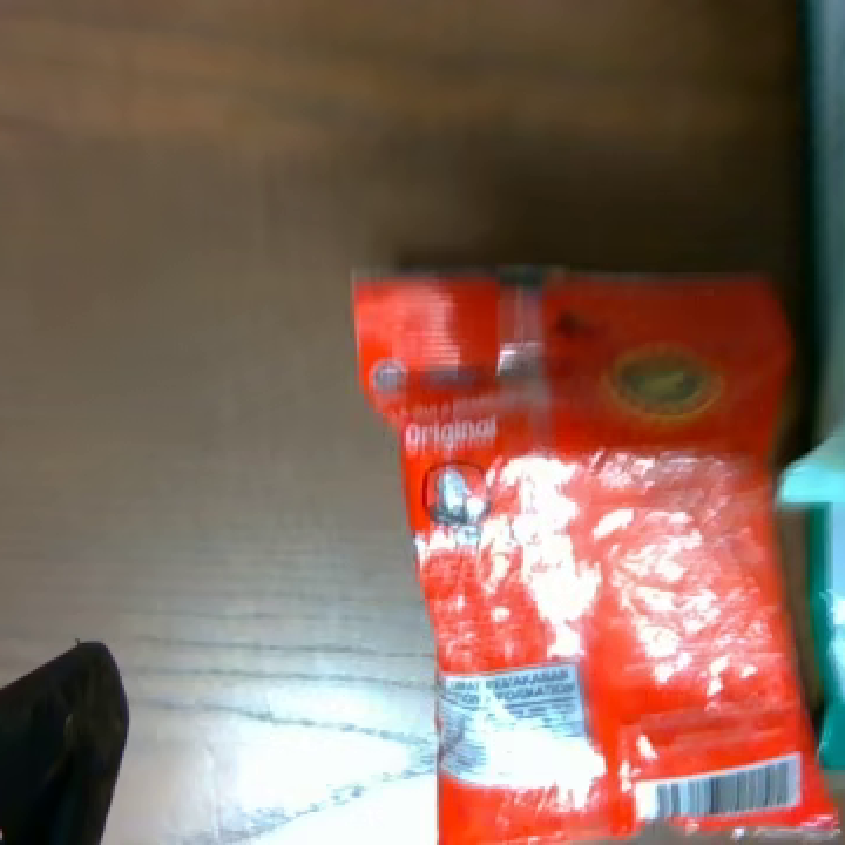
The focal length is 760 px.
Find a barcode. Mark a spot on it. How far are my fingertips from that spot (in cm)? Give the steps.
Where the fingertips would meet: at (486, 698), depth ≈ 9.5 cm
Barcode: at (759, 787), depth ≈ 19.9 cm
Ahead = object depth − fingertip depth = 19.9 − 9.5 = 10.4 cm
Right of the fingertips ≈ 7.1 cm
Down from the fingertips ≈ 6.2 cm
Total distance = √(ahead² + right² + down²) = √(10.4² + 7.1² + 6.2²) = 14.0 cm
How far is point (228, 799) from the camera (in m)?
0.225
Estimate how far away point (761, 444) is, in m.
0.190
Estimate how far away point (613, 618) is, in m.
0.193
